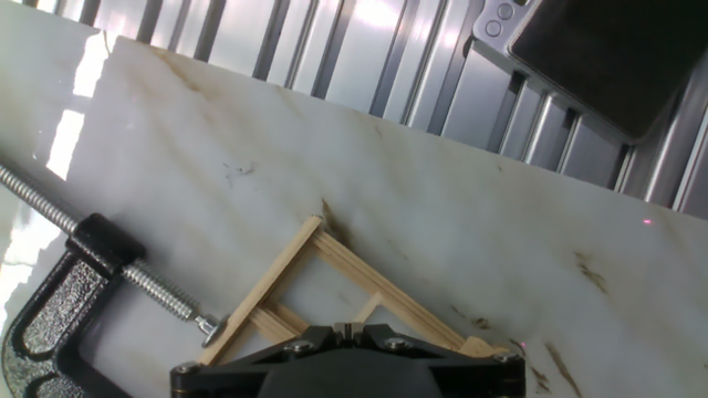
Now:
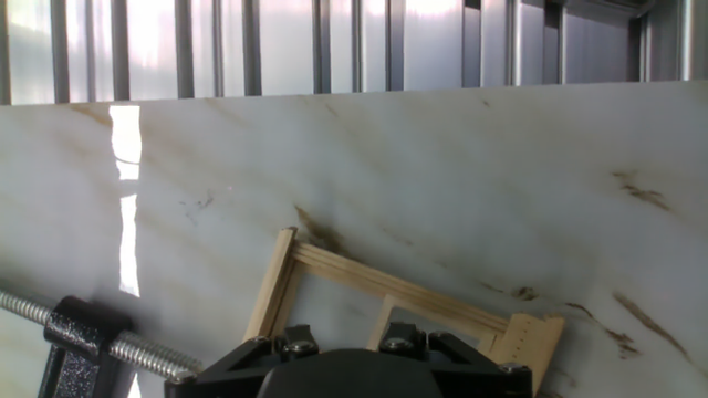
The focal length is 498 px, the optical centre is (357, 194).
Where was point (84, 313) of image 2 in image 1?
[107, 233]
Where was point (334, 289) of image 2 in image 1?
[333, 276]
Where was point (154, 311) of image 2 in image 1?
[167, 247]
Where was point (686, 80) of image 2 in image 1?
[647, 201]
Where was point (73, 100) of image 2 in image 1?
[154, 42]
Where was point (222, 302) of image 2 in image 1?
[233, 259]
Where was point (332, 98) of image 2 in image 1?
[382, 123]
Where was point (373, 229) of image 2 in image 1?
[380, 238]
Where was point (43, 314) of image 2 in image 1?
[68, 223]
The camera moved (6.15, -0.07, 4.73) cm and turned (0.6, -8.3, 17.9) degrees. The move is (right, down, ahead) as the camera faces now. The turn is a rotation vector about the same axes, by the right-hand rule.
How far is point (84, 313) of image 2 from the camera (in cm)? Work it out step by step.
Same point in image 1: (107, 233)
Lens distortion: small
Corrected for the turn = (107, 233) rotated by (-0.6, 8.3, -17.9) degrees = (213, 296)
Shift in x = 213 − 84 = 129 px
Pixels from centre = 213 − 357 = -144 px
Depth = (focal length × move right − pixels from centre × move ahead) / shift = (498 × 6.15 − (-144) × 4.73) / 129 = (3062.7 − (-681.12)) / 129 = 3743.82 / 129 = 29.0 cm
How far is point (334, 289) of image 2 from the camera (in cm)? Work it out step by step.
Same point in image 1: (333, 276)
Lens distortion: small
Corrected for the turn = (333, 276) rotated by (-0.6, 8.3, -17.9) degrees = (432, 274)
Shift in x = 432 − 334 = 98 px
Pixels from centre = 432 − 357 = 75 px
Depth = (focal length × move right − pixels from centre × move ahead) / shift = (498 × 6.15 − 75 × 4.73) / 98 = (3062.7 − 354.75) / 98 = 2707.95 / 98 = 27.6 cm
